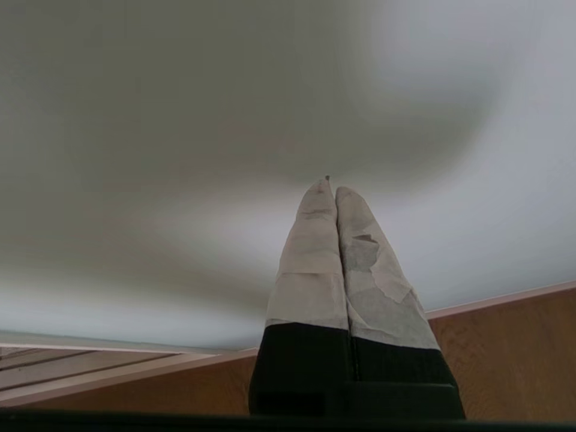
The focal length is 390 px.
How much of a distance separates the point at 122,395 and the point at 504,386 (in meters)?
0.839

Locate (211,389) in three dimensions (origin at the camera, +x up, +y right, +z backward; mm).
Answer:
(-388, -170, -861)

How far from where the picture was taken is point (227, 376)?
86.5 cm

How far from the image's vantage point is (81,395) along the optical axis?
2.909ft

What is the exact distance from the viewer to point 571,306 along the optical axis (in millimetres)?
840

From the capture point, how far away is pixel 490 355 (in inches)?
32.17

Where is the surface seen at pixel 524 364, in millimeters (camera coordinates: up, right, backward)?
(-319, 509, -806)

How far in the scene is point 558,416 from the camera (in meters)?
0.755

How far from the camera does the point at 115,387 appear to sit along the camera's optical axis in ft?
2.898

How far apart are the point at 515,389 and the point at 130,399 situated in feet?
2.754

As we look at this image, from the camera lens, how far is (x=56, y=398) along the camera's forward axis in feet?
2.909

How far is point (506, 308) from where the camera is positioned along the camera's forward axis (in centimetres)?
84.8
